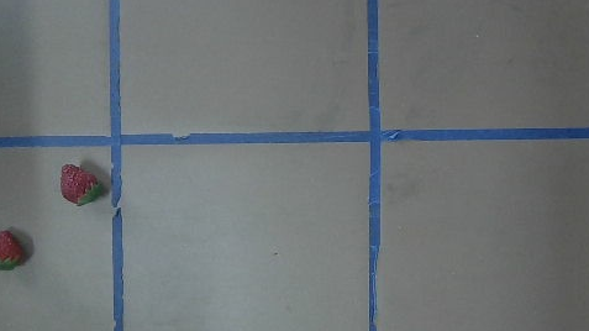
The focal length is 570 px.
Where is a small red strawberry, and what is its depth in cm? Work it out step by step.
Location: (80, 188)
Endpoints: (70, 200), (87, 172)
Size in the image = sqrt((87 - 70)**2 + (200 - 172)**2) = 33 px
Physical size ~ 2.9 cm
Depth = focal length * physical size / size in the image = 570 * 2.9 / 33 = 50.1 cm
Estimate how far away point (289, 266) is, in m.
0.538
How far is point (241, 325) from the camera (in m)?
0.542
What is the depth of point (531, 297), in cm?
52.8
